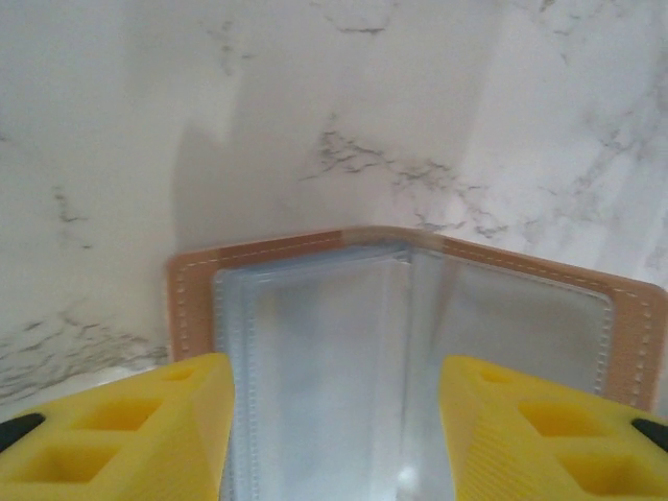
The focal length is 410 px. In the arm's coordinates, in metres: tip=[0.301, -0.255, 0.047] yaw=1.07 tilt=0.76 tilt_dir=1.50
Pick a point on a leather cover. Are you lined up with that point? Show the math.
Leather cover: pixel (193, 329)
Spot straight below the gripper: (257, 327)
Gap right in the image ≈ -0.020 m
Gap up in the image ≈ 0.006 m
Image right, in the arm's axes = (cos(yaw), sin(yaw)) = (cos(1.07), sin(1.07)) = (0.480, 0.877)
Image up, in the arm's axes = (-sin(yaw), cos(yaw)) = (-0.877, 0.480)
Move = gap right · image right + gap up · image up = -0.020 · (0.480, 0.877) + 0.006 · (-0.877, 0.480) = (-0.015, -0.015) m
Goal = tip + move = (0.301, -0.255) + (-0.015, -0.015) = (0.286, -0.270) m
Length of the move = √((-0.015)² + (-0.015)²) = 0.021 m
Lined up (within 0.02 m)? 0.021 ≥ 0.02, so no
